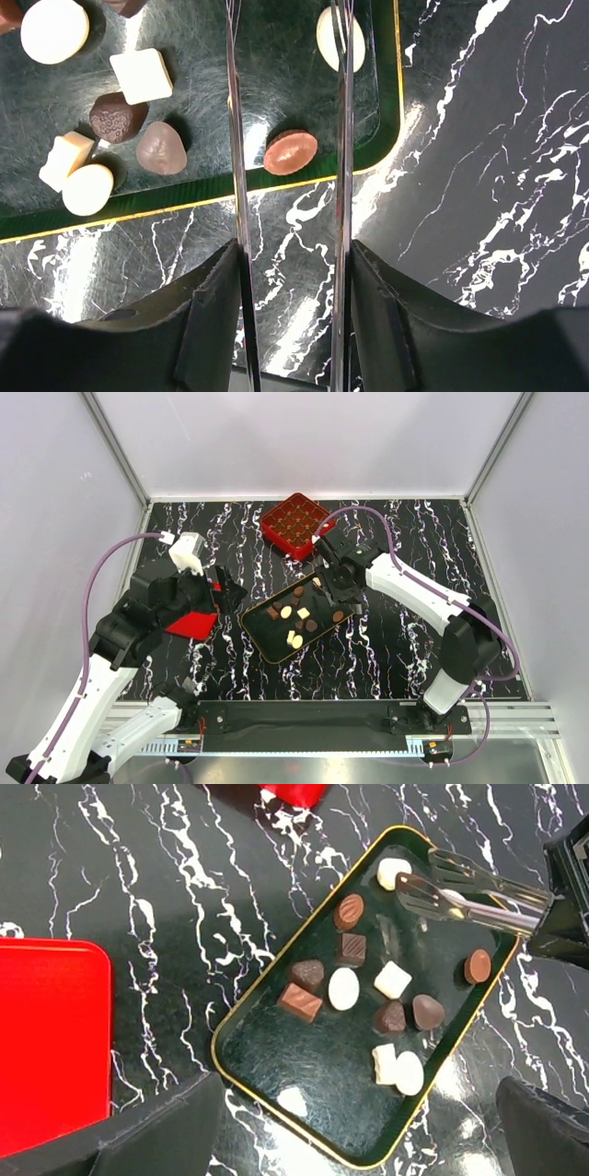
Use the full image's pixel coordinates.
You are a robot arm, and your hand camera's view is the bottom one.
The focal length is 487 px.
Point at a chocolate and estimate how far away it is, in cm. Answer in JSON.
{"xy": [394, 981], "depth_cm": 45.7}
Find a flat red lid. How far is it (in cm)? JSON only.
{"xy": [28, 1046], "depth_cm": 36.7}
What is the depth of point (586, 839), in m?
0.279
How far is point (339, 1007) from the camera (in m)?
0.437
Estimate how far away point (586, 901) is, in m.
0.298
